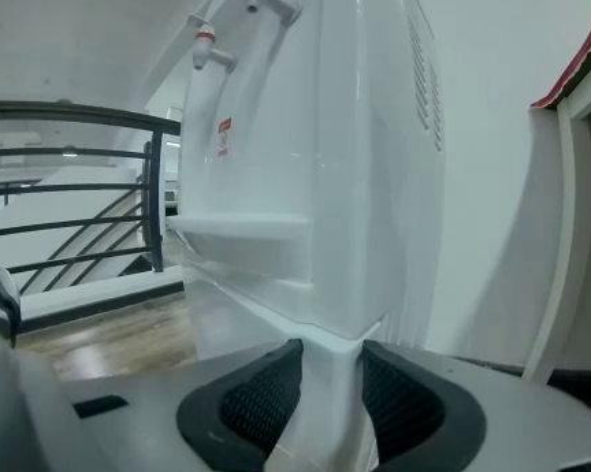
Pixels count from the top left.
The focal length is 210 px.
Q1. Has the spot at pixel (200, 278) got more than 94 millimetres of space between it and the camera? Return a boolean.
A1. true

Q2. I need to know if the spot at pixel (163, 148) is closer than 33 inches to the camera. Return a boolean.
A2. false

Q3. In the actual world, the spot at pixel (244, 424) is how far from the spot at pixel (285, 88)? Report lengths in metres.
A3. 0.210 metres

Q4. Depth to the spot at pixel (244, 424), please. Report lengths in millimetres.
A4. 63 millimetres

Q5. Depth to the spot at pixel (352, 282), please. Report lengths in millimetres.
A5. 101 millimetres

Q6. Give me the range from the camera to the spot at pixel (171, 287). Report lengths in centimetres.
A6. 111.1 centimetres

